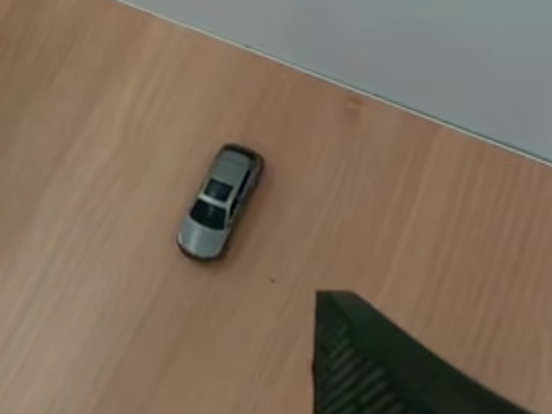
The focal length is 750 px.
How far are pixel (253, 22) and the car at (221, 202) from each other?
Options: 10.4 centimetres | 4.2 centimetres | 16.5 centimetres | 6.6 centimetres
10.4 centimetres

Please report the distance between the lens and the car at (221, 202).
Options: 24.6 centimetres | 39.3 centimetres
39.3 centimetres

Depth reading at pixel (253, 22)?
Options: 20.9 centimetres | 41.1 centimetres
41.1 centimetres

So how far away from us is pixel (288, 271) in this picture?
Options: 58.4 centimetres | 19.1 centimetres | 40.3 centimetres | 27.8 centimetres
40.3 centimetres

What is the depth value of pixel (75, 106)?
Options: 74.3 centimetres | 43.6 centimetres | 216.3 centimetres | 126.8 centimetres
43.6 centimetres

